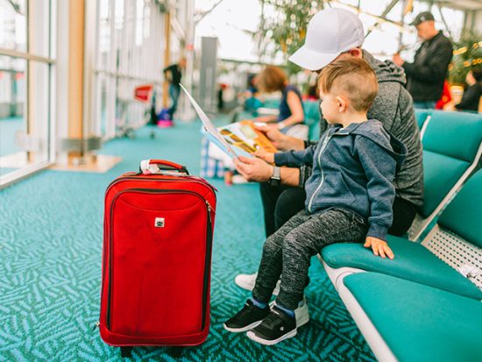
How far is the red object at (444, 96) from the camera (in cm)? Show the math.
Edge pixels: (447, 79), (436, 109)
True size ≈ 37.3 cm
Size in the image = √((447 − 436)² + (109 − 79)²) = 32 px
Focal length ≈ 420 px
Depth = focal length × true size / size in the image = 420 × 37.3 / 32 = 489.6 cm
